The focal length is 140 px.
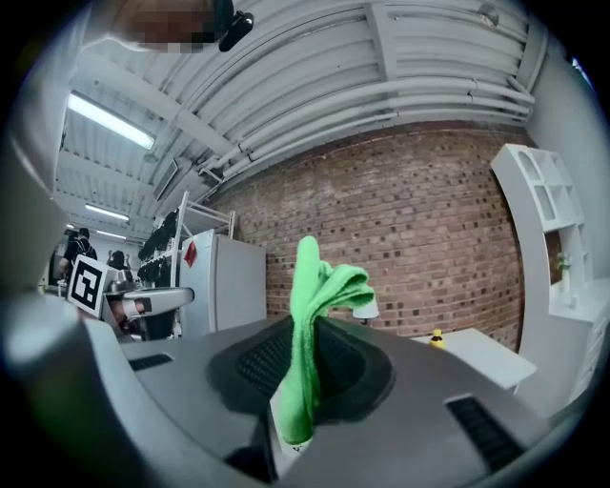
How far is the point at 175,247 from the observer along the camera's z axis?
0.963 m

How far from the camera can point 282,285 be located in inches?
48.49

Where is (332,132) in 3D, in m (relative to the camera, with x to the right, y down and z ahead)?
(0.246, -1.082, 1.177)

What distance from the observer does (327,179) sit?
1.266m

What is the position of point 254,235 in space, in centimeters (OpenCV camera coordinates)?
(-55.6, -8.4, 149.2)

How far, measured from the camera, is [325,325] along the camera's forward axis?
0.299ft

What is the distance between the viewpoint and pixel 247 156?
1449 mm

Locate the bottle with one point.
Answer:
[436, 338]

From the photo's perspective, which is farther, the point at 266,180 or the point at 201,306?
the point at 266,180

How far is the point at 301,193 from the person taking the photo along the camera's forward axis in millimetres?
1349

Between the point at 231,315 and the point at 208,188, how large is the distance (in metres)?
1.951

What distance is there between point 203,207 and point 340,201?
4.580 feet

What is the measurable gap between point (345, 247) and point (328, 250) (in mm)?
137

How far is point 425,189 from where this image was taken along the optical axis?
89.4 cm

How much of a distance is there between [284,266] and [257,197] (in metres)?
0.906

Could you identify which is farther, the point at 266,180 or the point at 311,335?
the point at 266,180

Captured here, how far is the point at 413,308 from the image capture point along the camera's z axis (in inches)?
31.19

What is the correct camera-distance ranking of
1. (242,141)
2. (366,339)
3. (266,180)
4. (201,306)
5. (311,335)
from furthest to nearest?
(266,180), (242,141), (201,306), (311,335), (366,339)
